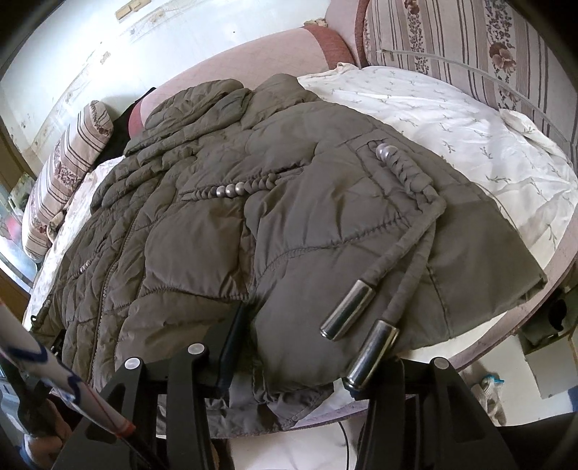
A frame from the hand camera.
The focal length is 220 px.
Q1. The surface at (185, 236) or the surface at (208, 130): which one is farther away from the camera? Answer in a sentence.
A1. Looking at the surface at (185, 236) and the surface at (208, 130), the one further back is the surface at (208, 130).

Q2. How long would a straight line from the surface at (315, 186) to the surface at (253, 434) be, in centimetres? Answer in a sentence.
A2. The actual distance between the surface at (315, 186) and the surface at (253, 434) is close to 13.6 cm.

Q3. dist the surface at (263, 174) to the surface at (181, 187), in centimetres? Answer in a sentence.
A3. Measured in 3D, the distance from the surface at (263, 174) to the surface at (181, 187) is 10.9 cm.

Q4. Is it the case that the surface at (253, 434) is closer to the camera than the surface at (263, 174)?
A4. yes

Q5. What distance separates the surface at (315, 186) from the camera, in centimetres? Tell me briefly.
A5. The surface at (315, 186) sits 11.5 cm from the camera.

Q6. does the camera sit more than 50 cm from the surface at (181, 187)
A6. no

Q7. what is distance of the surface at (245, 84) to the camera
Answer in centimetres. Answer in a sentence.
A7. From where the picture was taken, the surface at (245, 84) is about 52.3 cm away.

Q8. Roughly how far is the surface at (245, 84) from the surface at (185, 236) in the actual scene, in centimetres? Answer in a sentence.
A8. As the crow flies, the surface at (245, 84) to the surface at (185, 236) is 61.3 cm.

